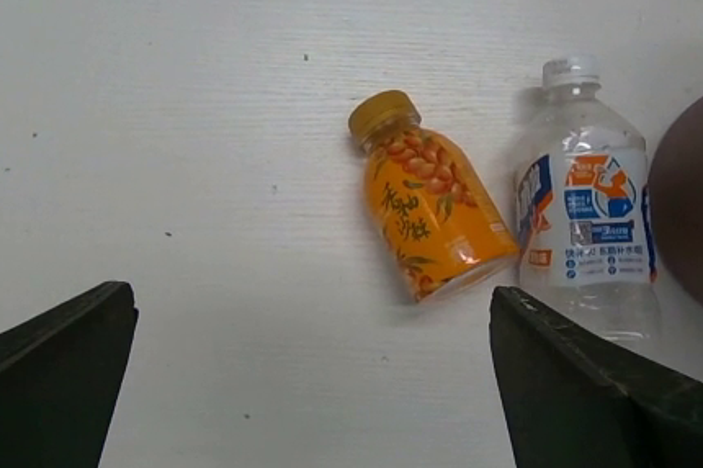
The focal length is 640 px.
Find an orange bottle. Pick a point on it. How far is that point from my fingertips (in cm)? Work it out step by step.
Where the fingertips would meet: at (307, 301), depth ~ 14.9 cm
Orange bottle: at (429, 202), depth ~ 33.1 cm
Ahead = object depth - fingertip depth = 33.1 - 14.9 = 18.2 cm
Right of the fingertips ~ 5.6 cm
Down from the fingertips ~ -3.0 cm
Distance = sqrt(ahead**2 + right**2 + down**2) = sqrt(18.2**2 + 5.6**2 + (-3.0)**2) = 19.3 cm
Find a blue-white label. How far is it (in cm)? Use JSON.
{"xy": [584, 223], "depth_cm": 33.4}
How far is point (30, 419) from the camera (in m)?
0.101
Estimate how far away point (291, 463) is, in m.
0.389
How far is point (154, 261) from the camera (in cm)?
39.3
